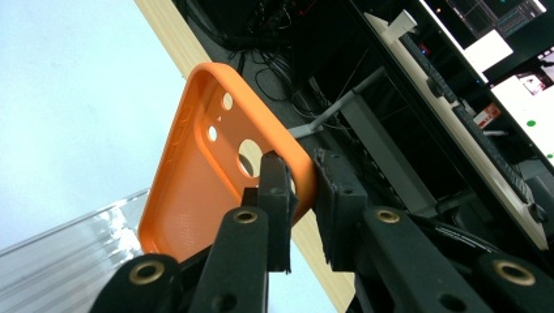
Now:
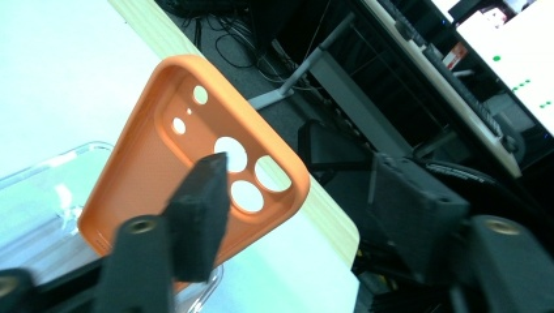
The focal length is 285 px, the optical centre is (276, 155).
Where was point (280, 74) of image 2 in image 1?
[312, 110]
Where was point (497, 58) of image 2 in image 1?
[531, 122]
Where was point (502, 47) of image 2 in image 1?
[538, 113]
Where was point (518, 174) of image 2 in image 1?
[542, 246]
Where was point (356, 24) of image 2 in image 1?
[389, 73]
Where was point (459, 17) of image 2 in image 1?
[494, 79]
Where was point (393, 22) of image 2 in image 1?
[426, 78]
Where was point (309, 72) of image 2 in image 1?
[340, 112]
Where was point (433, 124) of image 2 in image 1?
[460, 179]
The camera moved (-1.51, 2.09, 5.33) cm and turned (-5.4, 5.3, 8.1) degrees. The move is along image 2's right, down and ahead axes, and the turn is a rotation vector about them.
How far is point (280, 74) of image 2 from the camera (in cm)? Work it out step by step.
Same point in image 1: (312, 110)
Lens distortion: small
With the camera's turn undone = (312, 110) rotated by (5.4, -5.3, -8.1) degrees = (277, 80)
Shift in y = 80 - 74 = 6 px, too small to triangulate
Estimated depth ≈ 186.5 cm
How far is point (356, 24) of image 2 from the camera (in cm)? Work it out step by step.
Same point in image 1: (389, 73)
Lens distortion: small
With the camera's turn undone = (389, 73) rotated by (5.4, -5.3, -8.1) degrees = (348, 33)
Shift in y = 33 - 24 = 9 px, too small to triangulate
Estimated depth ≈ 137.5 cm
